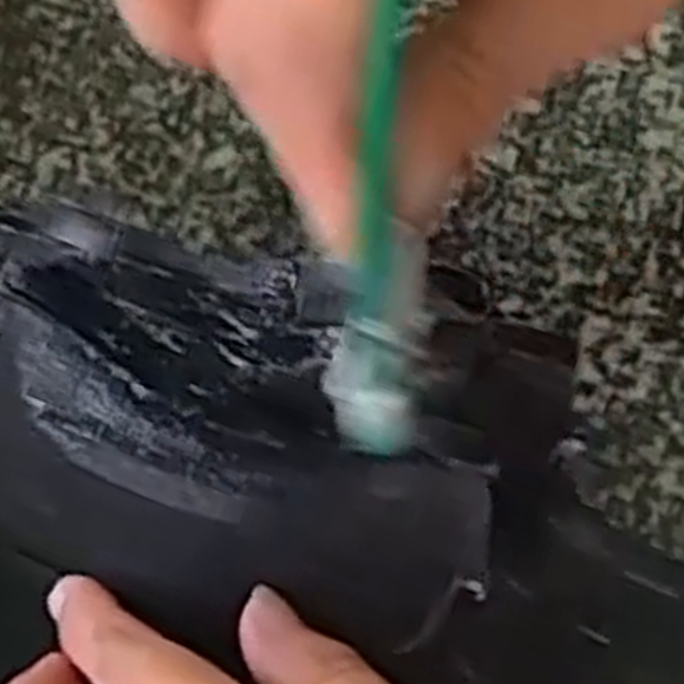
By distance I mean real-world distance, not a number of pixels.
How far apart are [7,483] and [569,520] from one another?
0.131 metres

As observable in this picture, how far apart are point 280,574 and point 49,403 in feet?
0.206

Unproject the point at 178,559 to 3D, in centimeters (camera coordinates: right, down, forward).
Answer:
(-3.6, 4.8, 28.6)

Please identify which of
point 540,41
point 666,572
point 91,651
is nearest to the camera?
point 540,41

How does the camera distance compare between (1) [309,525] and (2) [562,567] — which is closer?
(1) [309,525]

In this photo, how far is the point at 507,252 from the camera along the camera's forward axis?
350 mm

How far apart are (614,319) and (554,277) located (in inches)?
0.78

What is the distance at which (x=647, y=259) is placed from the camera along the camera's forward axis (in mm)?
347

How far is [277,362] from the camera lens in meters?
0.275

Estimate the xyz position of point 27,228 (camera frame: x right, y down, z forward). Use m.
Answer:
(-0.073, -0.026, 0.297)

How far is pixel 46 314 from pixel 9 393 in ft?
0.064

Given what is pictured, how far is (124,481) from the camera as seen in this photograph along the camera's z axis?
0.280 metres

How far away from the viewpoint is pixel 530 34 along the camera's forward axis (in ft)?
0.666

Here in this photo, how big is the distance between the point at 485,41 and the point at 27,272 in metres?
0.125

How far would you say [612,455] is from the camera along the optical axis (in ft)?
1.070

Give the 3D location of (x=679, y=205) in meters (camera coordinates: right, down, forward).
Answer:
(0.094, -0.038, 0.354)

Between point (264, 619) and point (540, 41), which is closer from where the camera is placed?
point (540, 41)

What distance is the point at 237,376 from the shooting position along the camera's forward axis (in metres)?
0.275

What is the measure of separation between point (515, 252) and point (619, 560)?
0.091 meters

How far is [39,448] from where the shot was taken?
28.4 centimetres

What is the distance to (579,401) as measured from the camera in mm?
333

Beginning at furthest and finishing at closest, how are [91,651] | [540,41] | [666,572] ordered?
1. [666,572]
2. [91,651]
3. [540,41]
